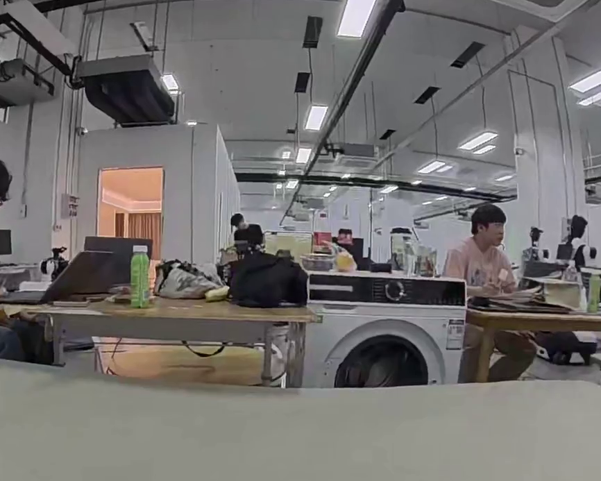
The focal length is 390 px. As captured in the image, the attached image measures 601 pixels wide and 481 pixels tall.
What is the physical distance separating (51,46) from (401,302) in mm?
4726

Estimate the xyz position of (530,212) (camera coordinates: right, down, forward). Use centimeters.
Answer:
(389.6, -61.0, 610.4)

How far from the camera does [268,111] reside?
8.06 m

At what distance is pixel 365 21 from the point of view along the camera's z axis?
389.8 centimetres

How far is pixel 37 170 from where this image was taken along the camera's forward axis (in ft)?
16.61

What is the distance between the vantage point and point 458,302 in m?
1.34

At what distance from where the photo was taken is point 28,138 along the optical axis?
5.04m

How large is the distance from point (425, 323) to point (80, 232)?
5897 mm

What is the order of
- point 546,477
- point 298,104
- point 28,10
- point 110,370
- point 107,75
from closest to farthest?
point 546,477 → point 110,370 → point 28,10 → point 107,75 → point 298,104

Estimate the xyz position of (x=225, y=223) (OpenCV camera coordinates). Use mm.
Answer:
(-1332, -311, 7002)

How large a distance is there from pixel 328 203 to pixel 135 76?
15.366 ft

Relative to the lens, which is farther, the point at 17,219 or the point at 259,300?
the point at 17,219

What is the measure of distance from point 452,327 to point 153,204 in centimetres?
588.5

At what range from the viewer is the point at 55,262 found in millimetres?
3119

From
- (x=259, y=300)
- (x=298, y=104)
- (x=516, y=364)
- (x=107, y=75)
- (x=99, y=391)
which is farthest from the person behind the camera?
(x=298, y=104)

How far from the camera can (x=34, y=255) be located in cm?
495.0

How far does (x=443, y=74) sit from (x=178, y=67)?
215.95 inches

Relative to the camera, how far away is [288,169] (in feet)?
27.22

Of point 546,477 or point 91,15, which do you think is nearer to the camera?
point 546,477

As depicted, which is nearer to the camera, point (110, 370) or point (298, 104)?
point (110, 370)

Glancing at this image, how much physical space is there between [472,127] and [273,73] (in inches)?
164.30

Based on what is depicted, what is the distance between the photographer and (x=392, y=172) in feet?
28.37

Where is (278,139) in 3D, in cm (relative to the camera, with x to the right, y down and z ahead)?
(-40.6, -212.3, 823.6)
